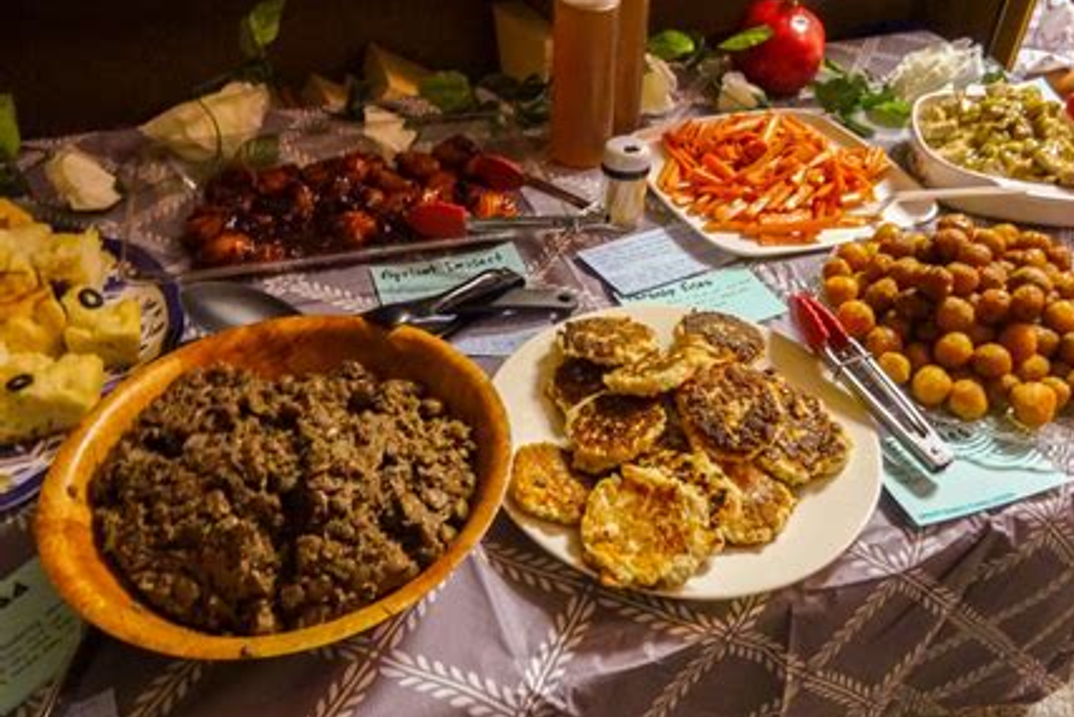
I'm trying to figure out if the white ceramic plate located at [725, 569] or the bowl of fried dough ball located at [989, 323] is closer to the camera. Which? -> the white ceramic plate
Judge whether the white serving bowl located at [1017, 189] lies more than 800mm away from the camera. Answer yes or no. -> yes
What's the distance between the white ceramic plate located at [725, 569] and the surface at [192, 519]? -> 336mm
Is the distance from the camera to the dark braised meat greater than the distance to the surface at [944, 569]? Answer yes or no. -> yes
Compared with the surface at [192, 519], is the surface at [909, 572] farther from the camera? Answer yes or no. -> yes
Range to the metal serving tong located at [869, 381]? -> 961mm
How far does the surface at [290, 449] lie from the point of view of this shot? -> 767mm
